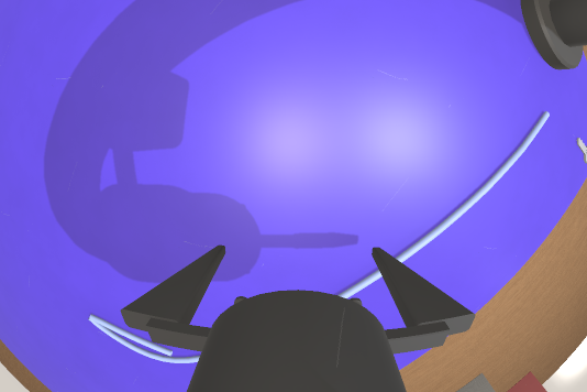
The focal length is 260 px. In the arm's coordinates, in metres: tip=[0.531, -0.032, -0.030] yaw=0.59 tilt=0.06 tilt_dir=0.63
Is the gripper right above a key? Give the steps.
Key: pixel (585, 150)
Where the gripper would land: (297, 241)
Gap right in the image ≈ 0.316 m
Gap up in the image ≈ 0.081 m
Image right, in the arm's axes = (cos(yaw), sin(yaw)) = (cos(0.59), sin(0.59)) = (0.831, 0.556)
Image up, in the arm's axes = (-sin(yaw), cos(yaw)) = (-0.556, 0.831)
Move = gap right · image right + gap up · image up = 0.316 · (0.831, 0.556) + 0.081 · (-0.556, 0.831) = (0.218, 0.243) m
Goal = tip + move = (0.531, -0.032) + (0.218, 0.243) = (0.749, 0.211) m
Length of the move = √(0.218² + 0.243²) = 0.326 m
Lined up (within 0.02 m)? 0.326 ≥ 0.02, so no
